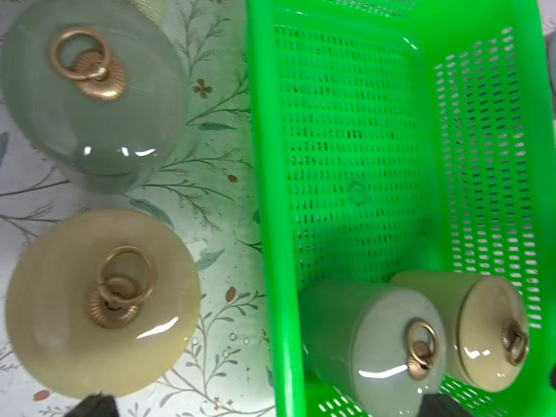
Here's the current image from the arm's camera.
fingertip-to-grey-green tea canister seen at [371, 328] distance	4.7 in.
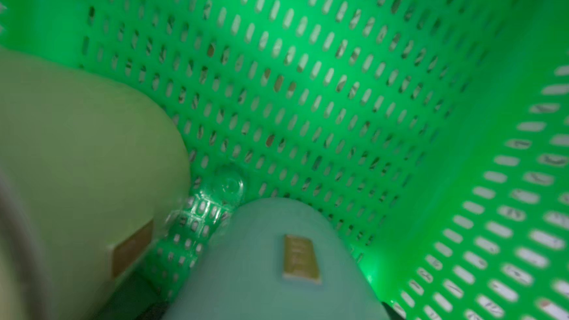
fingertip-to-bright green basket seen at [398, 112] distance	4.2 in.
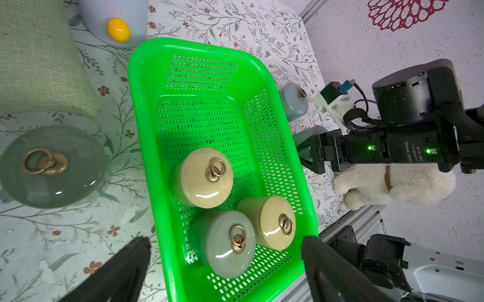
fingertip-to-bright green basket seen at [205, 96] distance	12.6 in.
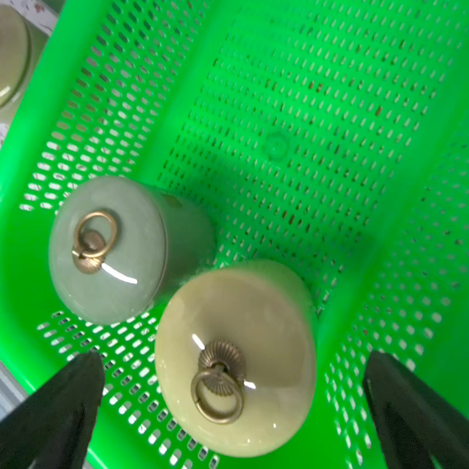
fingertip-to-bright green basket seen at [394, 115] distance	7.7 in.
